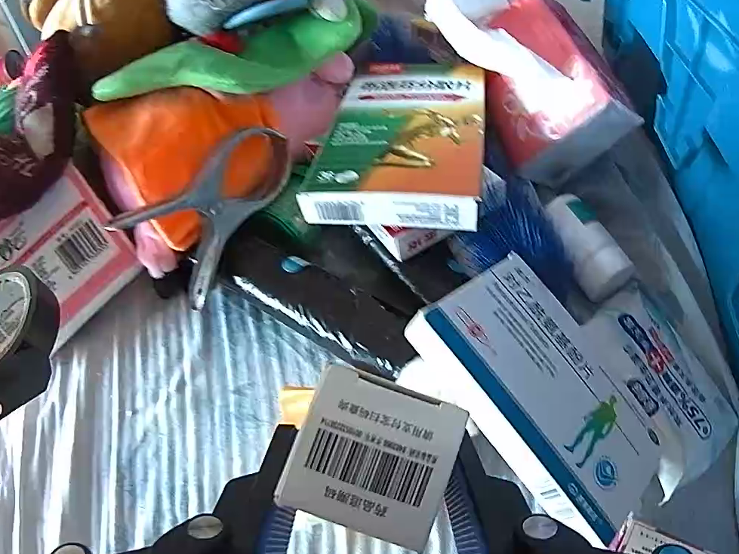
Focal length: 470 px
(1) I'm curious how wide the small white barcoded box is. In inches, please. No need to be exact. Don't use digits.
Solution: one inch
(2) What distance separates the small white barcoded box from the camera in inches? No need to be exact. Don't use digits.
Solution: three inches
